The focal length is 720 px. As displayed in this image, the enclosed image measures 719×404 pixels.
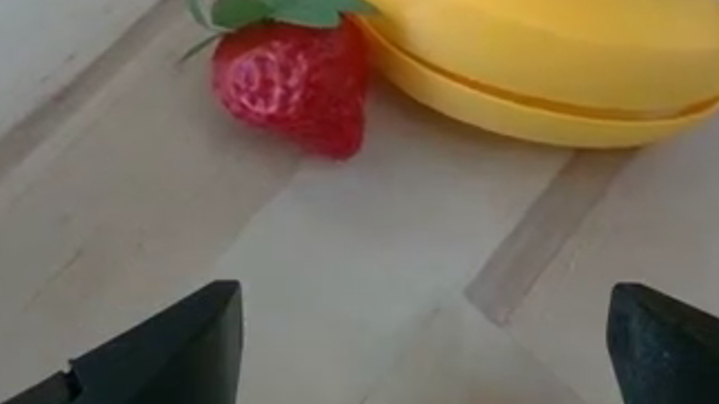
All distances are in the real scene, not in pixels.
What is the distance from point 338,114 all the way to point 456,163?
3.4 cm

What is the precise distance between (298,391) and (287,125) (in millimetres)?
54

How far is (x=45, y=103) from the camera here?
6.00 inches

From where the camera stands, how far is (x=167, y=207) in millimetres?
152

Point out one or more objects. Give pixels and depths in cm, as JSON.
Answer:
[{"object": "yellow banana", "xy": [547, 45], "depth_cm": 13.8}, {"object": "strawberry", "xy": [294, 72], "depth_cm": 13.3}]

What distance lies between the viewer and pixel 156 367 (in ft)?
0.25

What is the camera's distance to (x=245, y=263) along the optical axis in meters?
0.15

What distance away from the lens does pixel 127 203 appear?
0.494 ft

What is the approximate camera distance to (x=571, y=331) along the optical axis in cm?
15.8

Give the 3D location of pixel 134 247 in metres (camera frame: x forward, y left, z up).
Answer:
(0.149, 0.047, -0.009)

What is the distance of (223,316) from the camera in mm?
93

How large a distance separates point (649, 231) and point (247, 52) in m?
0.10

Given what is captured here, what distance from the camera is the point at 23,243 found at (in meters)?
0.15

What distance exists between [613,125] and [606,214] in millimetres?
27

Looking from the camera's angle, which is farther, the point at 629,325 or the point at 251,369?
the point at 251,369

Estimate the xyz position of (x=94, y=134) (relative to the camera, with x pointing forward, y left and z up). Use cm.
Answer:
(15.3, 5.6, 1.4)

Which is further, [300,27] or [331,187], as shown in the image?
[331,187]

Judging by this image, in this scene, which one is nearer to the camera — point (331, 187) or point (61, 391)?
point (61, 391)
